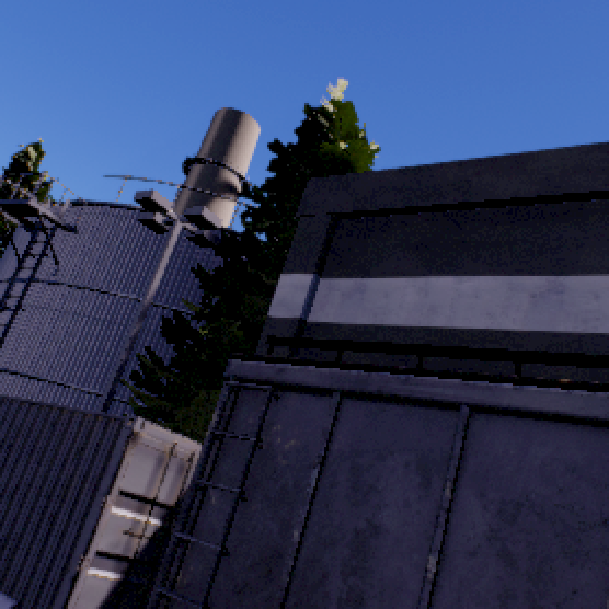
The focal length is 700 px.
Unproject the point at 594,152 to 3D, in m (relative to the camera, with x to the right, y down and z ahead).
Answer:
(5.03, -2.65, 11.85)

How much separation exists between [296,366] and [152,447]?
2.96 m

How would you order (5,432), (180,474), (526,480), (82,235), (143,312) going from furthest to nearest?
(82,235) → (143,312) → (5,432) → (180,474) → (526,480)

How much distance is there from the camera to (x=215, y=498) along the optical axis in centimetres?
704

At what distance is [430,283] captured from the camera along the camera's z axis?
1307cm

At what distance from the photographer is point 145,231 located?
22994mm

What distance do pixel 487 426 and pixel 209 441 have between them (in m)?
2.90

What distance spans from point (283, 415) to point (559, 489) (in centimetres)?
281

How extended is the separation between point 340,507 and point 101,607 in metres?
4.06

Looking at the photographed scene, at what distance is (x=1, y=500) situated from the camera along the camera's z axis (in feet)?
32.5

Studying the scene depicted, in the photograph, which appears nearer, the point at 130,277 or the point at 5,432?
the point at 5,432

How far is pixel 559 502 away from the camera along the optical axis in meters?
5.06

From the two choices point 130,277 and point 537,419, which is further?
point 130,277

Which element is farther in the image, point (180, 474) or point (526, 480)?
point (180, 474)

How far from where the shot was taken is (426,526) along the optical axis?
5593 mm

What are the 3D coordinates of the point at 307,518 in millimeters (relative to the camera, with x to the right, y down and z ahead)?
(41, 1879, 6276)

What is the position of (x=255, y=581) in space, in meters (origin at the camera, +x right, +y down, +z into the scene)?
(-0.43, 2.45, 6.34)

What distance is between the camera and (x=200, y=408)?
17.6 metres

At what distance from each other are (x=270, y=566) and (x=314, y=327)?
8.27m

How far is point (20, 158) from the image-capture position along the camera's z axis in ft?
111

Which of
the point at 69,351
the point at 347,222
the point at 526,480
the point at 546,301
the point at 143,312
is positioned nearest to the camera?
the point at 526,480

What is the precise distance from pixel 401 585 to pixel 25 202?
2008 cm

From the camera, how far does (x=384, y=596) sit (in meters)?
5.55
